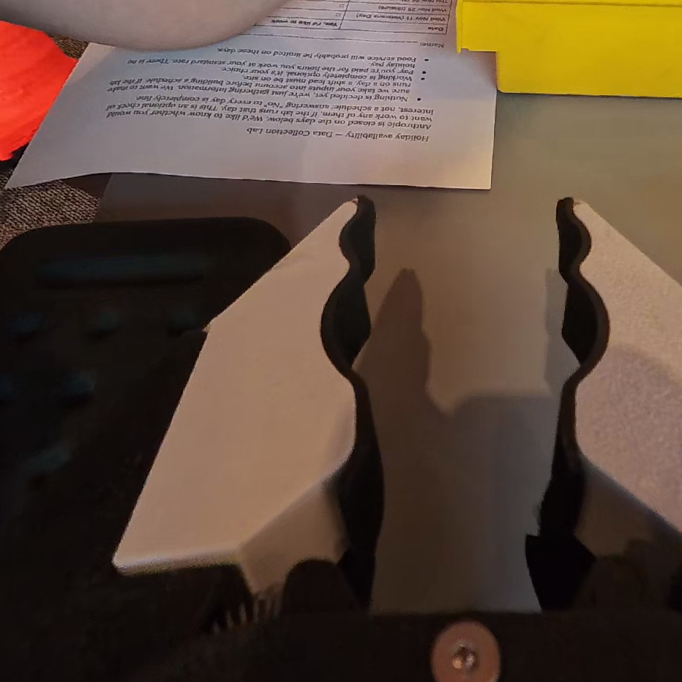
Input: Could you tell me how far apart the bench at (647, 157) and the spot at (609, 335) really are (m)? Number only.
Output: 0.180
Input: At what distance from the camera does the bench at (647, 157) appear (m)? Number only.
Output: 0.220
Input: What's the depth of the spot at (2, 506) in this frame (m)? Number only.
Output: 0.180
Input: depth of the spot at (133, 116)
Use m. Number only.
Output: 0.283
